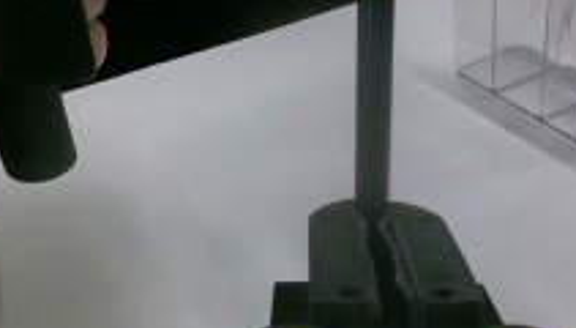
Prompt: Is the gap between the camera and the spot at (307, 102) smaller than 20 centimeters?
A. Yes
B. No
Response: B.

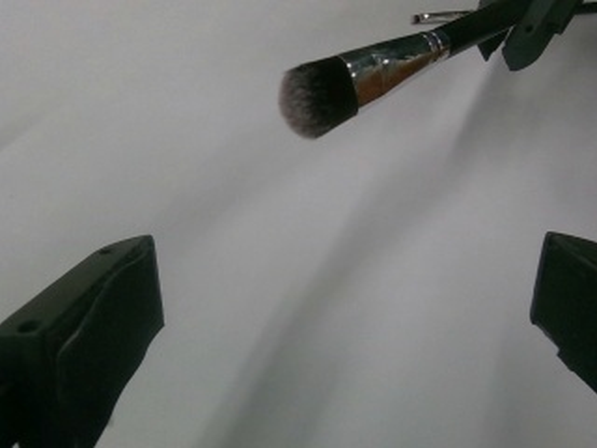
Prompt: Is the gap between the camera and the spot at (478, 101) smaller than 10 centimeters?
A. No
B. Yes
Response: A.

